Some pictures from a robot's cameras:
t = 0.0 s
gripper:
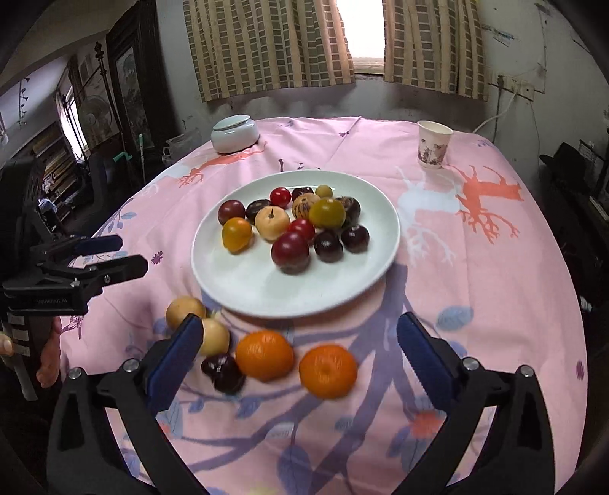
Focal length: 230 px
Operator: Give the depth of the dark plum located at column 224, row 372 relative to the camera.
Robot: 16.6 cm.
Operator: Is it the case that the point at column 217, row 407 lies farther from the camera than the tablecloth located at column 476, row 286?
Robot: No.
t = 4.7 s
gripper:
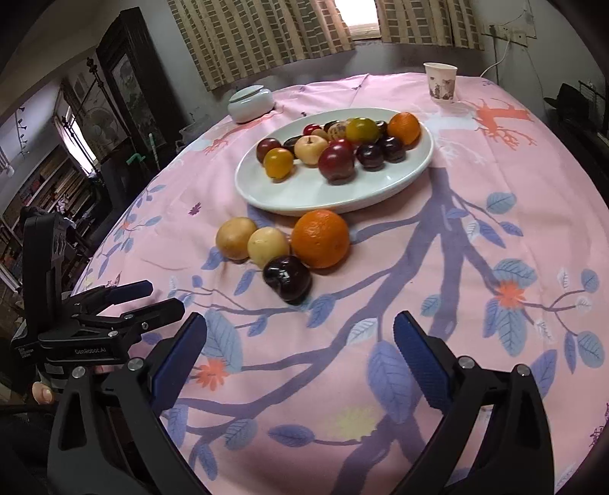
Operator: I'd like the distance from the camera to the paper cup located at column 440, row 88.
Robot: 32.4 cm.
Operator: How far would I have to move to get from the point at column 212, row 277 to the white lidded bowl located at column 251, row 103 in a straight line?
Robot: 52.9 cm.
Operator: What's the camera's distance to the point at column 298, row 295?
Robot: 17.2 cm.
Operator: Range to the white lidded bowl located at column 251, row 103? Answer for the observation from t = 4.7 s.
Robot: 53.8 cm.
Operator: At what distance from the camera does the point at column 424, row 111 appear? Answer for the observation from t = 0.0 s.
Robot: 85.8 cm.
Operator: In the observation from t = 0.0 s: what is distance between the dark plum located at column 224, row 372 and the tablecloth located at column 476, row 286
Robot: 26.4 cm.
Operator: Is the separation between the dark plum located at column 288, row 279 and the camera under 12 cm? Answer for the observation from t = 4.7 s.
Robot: No.
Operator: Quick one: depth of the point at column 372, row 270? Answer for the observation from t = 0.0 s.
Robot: 22.5 cm.
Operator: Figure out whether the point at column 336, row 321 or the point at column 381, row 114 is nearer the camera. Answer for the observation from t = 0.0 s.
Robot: The point at column 336, row 321.
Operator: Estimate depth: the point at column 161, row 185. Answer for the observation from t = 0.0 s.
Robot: 50.7 cm.
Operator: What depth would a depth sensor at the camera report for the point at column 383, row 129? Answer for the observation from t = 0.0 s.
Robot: 54.8 cm.
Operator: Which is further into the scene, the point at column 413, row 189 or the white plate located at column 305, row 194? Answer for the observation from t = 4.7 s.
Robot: The white plate located at column 305, row 194.
